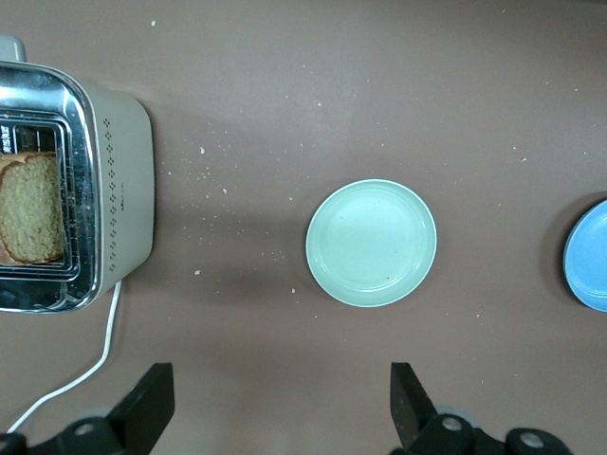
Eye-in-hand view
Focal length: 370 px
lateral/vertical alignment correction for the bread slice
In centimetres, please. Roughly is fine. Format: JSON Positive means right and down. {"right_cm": -25, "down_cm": -8}
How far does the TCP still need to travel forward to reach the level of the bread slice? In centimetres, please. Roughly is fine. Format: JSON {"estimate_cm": 19}
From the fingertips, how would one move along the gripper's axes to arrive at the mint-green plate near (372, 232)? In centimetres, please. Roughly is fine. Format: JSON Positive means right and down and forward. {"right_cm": 11, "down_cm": -3, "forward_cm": 40}
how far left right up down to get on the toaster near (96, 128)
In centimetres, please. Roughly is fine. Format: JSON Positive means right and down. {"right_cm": -20, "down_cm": -15}
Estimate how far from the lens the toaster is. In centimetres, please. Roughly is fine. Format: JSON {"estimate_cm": 36}
